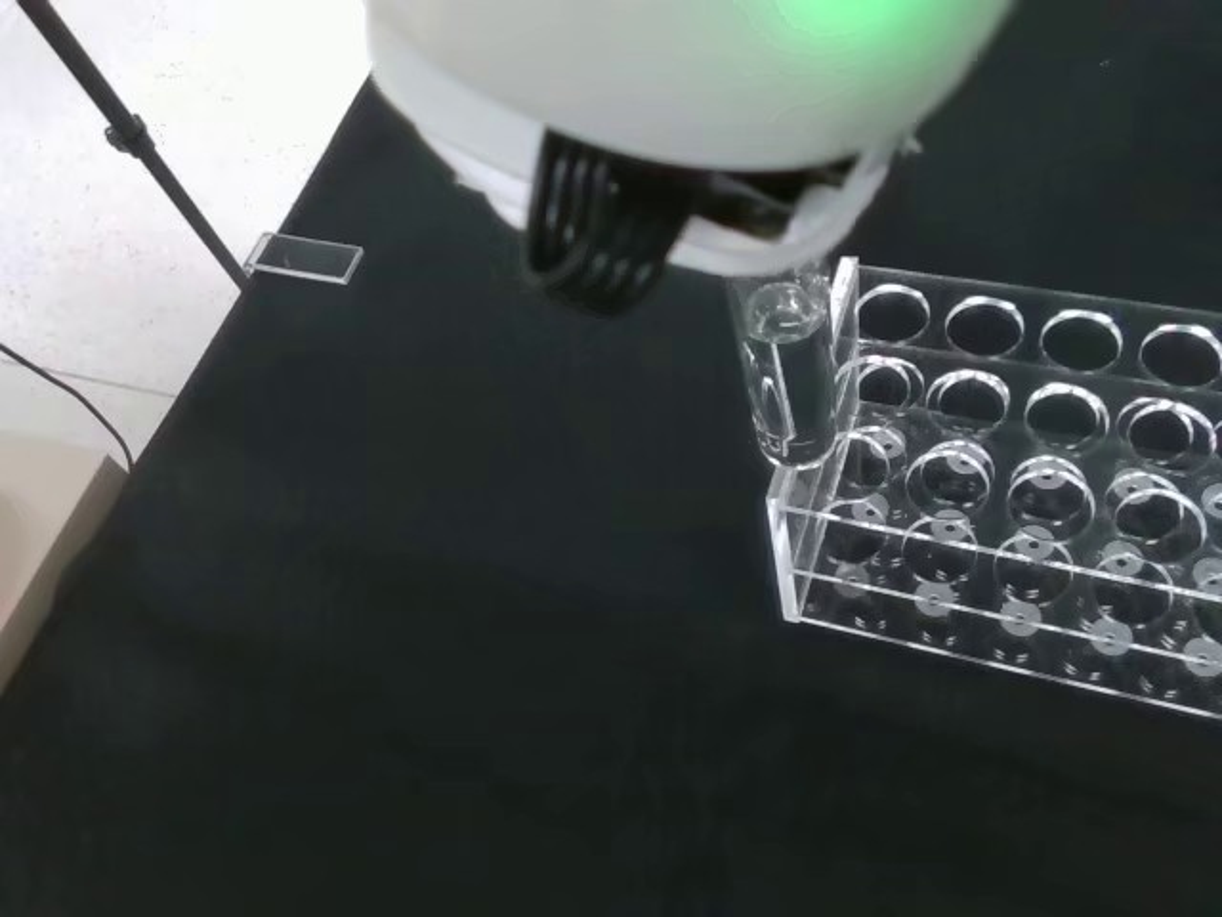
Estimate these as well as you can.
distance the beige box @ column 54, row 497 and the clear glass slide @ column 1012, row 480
32.7 centimetres
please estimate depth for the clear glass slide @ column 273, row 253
47.3 centimetres
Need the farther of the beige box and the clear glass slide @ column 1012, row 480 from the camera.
the beige box
